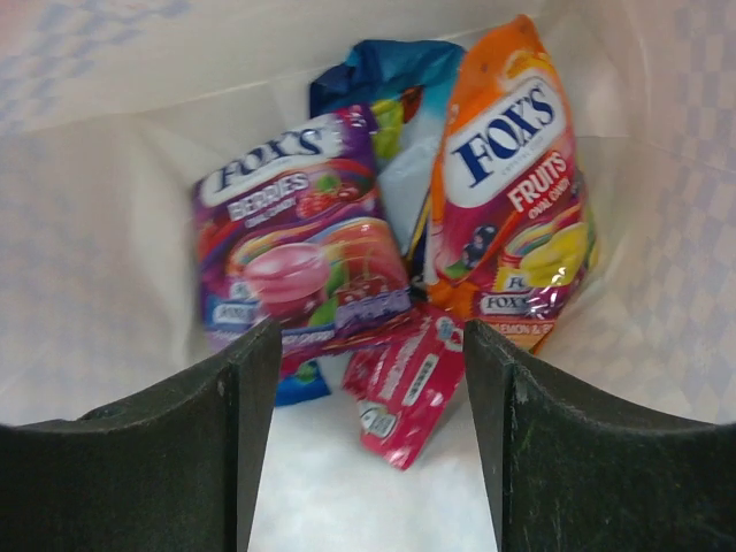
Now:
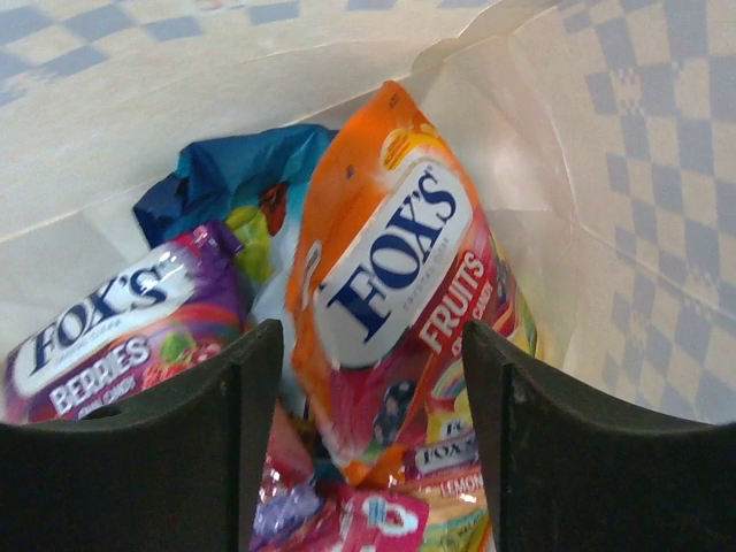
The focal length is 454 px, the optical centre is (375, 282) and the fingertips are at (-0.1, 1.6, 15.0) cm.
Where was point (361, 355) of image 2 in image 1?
[465, 196]
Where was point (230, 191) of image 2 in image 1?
[383, 82]
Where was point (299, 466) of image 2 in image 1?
[400, 278]
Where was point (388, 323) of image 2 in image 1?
[489, 179]
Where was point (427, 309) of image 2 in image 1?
[518, 179]
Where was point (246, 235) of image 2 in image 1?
[384, 121]
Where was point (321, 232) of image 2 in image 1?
[459, 101]
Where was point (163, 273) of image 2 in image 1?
[323, 135]
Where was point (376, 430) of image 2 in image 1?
[464, 254]
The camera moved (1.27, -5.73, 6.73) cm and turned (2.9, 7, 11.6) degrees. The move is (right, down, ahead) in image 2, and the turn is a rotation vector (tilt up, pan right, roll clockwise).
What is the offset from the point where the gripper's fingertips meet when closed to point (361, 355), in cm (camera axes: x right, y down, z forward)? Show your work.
Same point in image 1: (465, 196)
Lens distortion: small
Without the rotation = (465, 196) rotated by (-2.9, -7, -11.6) degrees = (392, 210)
Parallax in y = 210 − 355 = -145 px
Pixels from centre = 210 − 282 = -72 px
Depth = (focal length × move down − pixels from centre × move ahead) / parallax = (454 × (-5.73) − (-72) × 6.73) / (-145) = (-2601.42 − (-484.56)) / (-145) = -2116.86 / (-145) = 14.6 cm
Right of the camera = (x − centre x) × depth / focal length = (361 − 375) × 14.6 / 454 = -0.5 cm
Down from the camera = (y − centre y) × depth / focal length = (355 − 282) × 14.6 / 454 = 2.3 cm
Offset = (right, down, depth) − fingertips = (-0.5, 2.3, 14.6) − (-0.1, 1.6, 15.0) = (-0.4, 0.7, -0.4) cm
If I closed now, would that point be between the fingertips? yes
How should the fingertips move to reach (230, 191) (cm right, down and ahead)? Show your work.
Same point in image 1: (383, 82)
Lens distortion: small
Without the rotation = (383, 82) rotated by (-2.9, -7, -11.6) degrees = (290, 115)
Parallax in y = 115 − 191 = -76 px
Pixels from centre = 115 − 282 = -167 px
Depth = (focal length × move down − pixels from centre × move ahead) / parallax = (454 × (-5.73) − (-167) × 6.73) / (-76) = (-2601.42 − (-1123.91)) / (-76) = -1477.51 / (-76) = 19.4 cm
Right of the camera = (x − centre x) × depth / focal length = (230 − 375) × 19.4 / 454 = -6.2 cm
Down from the camera = (y − centre y) × depth / focal length = (191 − 282) × 19.4 / 454 = -3.9 cm
Offset = (right, down, depth) − fingertips = (-6.2, -3.9, 19.4) − (-0.1, 1.6, 15.0) = (-6.1, -5.5, 4.4) cm
If I closed now, would that point be between the fingertips? no
